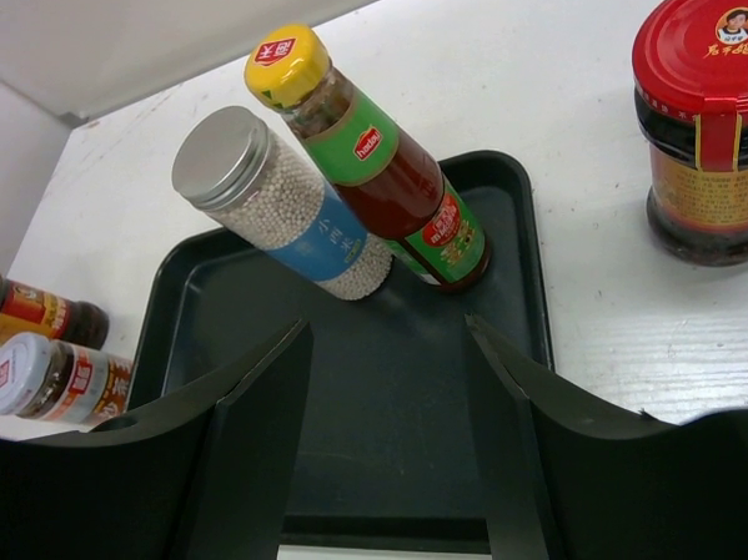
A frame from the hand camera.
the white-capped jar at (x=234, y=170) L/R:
left
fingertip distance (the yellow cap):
105 mm
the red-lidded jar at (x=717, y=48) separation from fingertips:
147 mm
